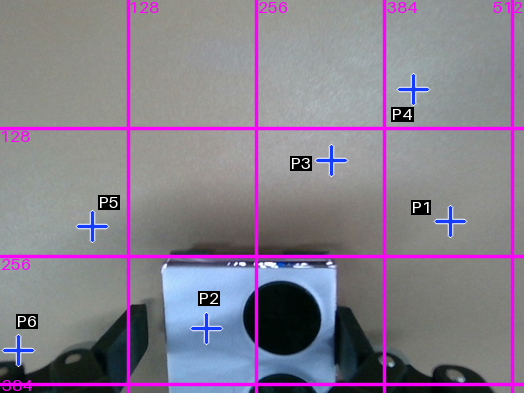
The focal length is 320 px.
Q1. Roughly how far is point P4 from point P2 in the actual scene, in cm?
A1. 13.5 cm

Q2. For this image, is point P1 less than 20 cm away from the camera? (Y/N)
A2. Y

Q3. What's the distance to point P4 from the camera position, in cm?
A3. 13.5 cm

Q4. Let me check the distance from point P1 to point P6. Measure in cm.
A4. 22.2 cm

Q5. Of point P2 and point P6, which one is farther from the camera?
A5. point P6

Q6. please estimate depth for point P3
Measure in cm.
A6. 14.0 cm

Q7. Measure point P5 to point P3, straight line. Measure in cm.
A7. 11.8 cm

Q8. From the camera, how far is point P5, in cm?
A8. 15.3 cm

